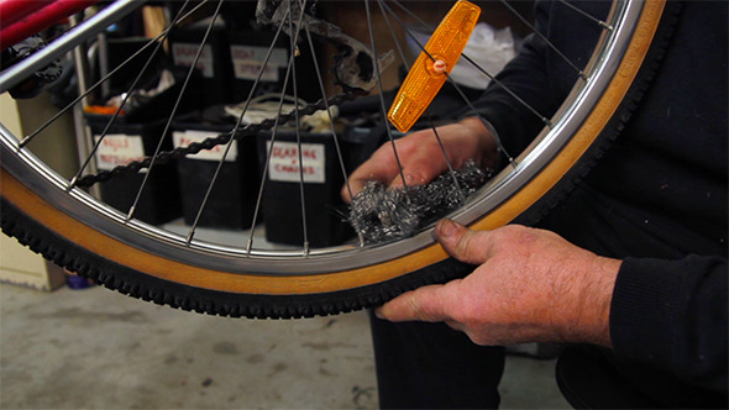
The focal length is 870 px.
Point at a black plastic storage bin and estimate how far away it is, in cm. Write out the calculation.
Pixel: (229, 179)
Endpoints: (195, 116), (236, 227)
Apparent size = sqrt((236 - 195)**2 + (227 - 116)**2) = 118 px
True size ~ 19.8 cm
Depth = focal length * true size / apparent size = 870 * 19.8 / 118 = 146.0 cm
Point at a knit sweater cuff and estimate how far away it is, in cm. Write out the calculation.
Pixel: (645, 310)
Endpoints: (640, 361), (650, 259)
Apparent size = sqrt((650 - 640)**2 + (361 - 259)**2) = 102 px
True size ~ 7.3 cm
Depth = focal length * true size / apparent size = 870 * 7.3 / 102 = 62.3 cm
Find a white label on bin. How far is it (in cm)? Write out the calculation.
Pixel: (204, 153)
Endpoints: (172, 135), (237, 156)
Apparent size = sqrt((237 - 172)**2 + (156 - 135)**2) = 68 px
True size ~ 11.1 cm
Depth = focal length * true size / apparent size = 870 * 11.1 / 68 = 142.0 cm
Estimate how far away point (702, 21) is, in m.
0.73
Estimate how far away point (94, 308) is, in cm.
138.8
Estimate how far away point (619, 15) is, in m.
0.73
